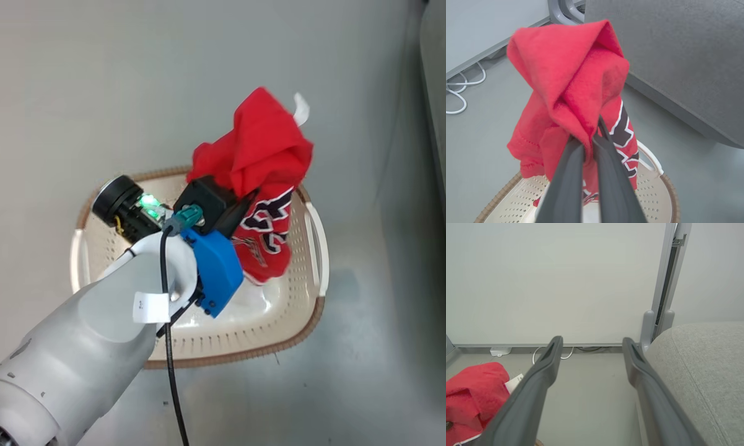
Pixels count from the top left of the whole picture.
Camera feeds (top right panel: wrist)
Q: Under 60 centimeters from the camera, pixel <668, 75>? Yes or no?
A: Yes
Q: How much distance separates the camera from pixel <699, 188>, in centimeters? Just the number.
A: 38.9
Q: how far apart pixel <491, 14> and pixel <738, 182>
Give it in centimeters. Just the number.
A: 84.9
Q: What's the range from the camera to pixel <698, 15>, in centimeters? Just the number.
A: 23.9
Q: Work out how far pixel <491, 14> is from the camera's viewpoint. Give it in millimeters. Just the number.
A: 425
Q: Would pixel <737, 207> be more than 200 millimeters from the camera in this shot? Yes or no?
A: Yes
